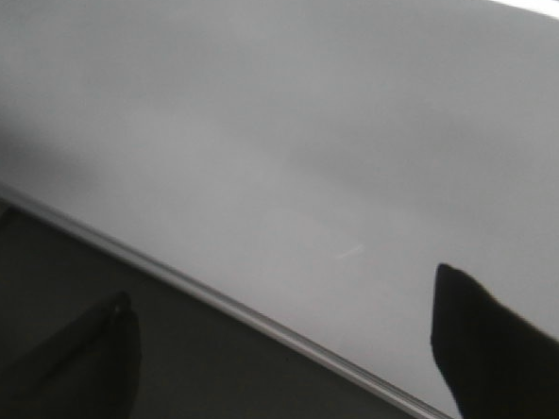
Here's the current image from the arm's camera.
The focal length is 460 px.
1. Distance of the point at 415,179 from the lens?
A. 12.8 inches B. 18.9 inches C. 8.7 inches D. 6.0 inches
A
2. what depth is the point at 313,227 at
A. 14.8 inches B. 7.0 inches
A
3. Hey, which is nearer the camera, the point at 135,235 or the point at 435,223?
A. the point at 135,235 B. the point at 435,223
B
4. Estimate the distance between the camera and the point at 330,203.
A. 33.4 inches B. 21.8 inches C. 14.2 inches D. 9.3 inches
C
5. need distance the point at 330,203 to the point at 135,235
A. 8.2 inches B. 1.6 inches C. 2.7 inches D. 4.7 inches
A
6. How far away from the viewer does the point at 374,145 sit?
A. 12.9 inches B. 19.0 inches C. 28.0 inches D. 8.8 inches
A
